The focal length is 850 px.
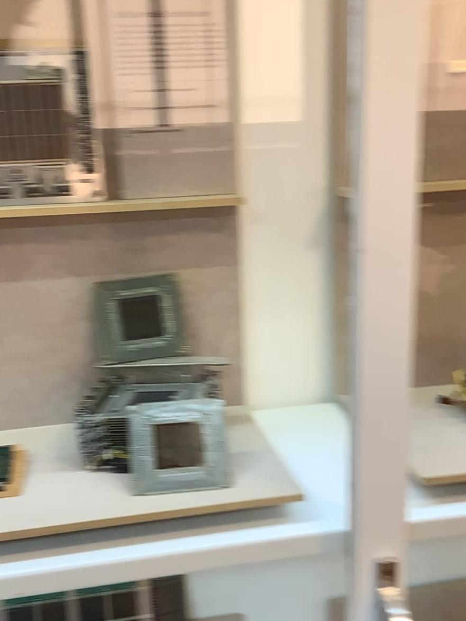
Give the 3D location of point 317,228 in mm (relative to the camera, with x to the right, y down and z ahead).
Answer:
(116, -111, 1163)

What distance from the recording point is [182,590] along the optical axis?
4.14 ft

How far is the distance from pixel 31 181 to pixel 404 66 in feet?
1.35

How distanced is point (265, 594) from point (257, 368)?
37 centimetres

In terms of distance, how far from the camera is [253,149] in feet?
3.69

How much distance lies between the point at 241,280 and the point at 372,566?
0.45m

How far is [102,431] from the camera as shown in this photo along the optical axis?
3.24ft

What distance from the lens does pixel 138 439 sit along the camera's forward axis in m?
0.93

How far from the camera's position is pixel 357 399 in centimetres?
79

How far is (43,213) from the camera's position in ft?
3.12

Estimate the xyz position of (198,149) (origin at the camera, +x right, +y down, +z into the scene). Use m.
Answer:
(-0.04, -0.17, 0.91)

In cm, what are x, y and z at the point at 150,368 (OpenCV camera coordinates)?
(-10, 7, 106)

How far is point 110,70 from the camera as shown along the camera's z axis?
3.42 ft

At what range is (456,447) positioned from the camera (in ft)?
3.22

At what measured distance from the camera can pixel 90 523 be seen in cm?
86

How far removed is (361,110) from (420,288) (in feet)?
1.61
